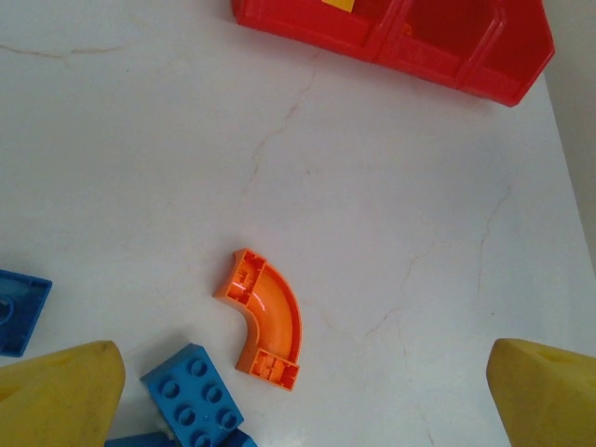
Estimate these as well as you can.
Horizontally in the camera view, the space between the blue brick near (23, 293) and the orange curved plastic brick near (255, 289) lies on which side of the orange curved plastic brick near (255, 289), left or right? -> Left.
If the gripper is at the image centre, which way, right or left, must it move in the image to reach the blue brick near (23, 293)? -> Left.
